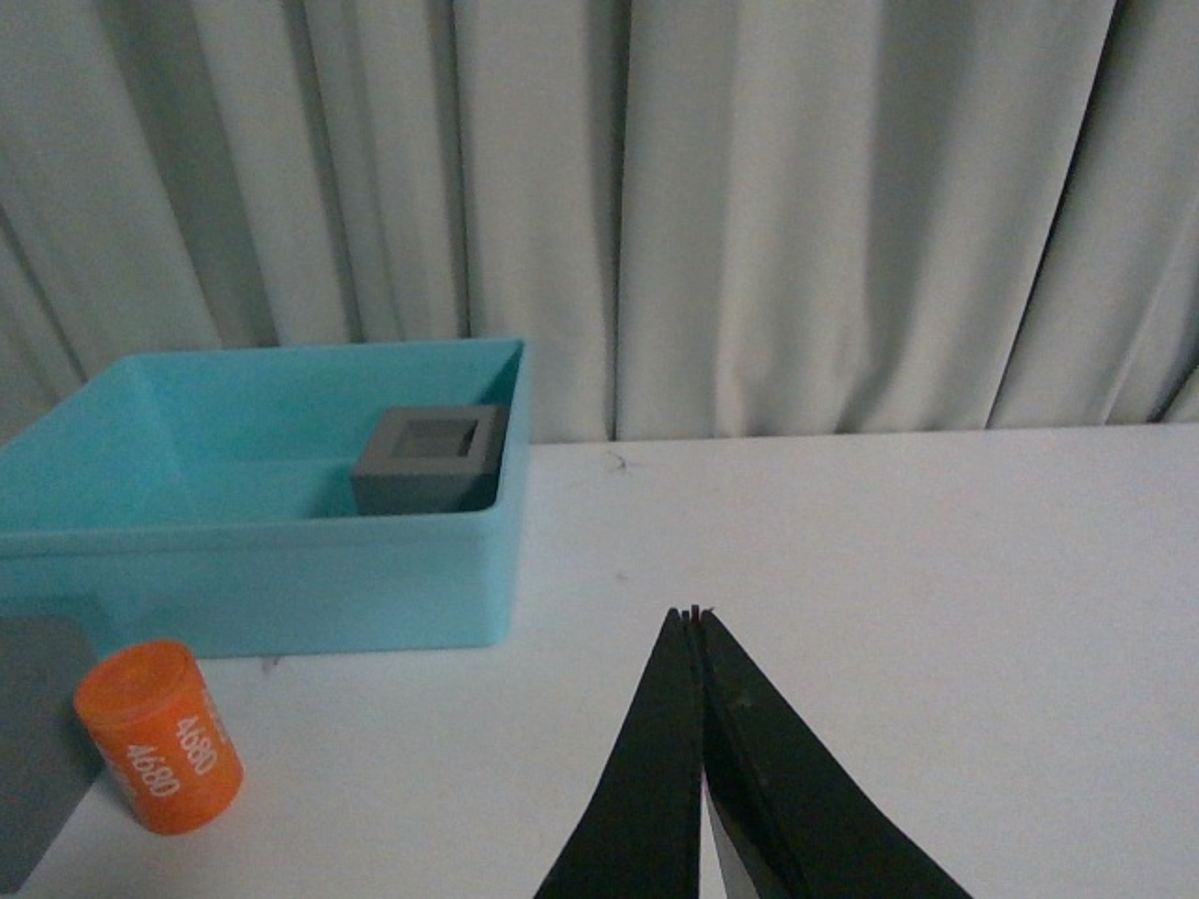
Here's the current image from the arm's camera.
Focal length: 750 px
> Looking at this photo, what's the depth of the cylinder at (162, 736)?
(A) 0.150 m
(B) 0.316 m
(B) 0.316 m
